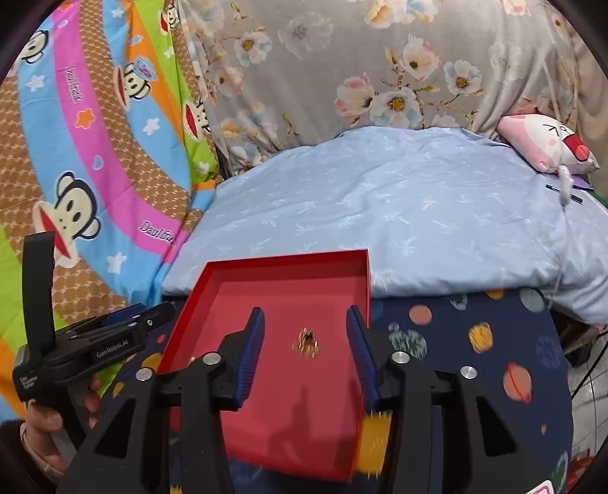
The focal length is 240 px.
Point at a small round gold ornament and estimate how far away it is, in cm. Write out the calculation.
Pixel: (305, 342)
Endpoints: (302, 355), (314, 332)
Apparent size = √((314 − 302)² + (355 − 332)²) = 26 px
True size ≈ 3.0 cm
Distance = focal length × true size ÷ apparent size = 240 × 3.0 ÷ 26 = 27.7 cm
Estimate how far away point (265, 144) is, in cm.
100.6
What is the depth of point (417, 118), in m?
0.770
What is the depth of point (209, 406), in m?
0.055
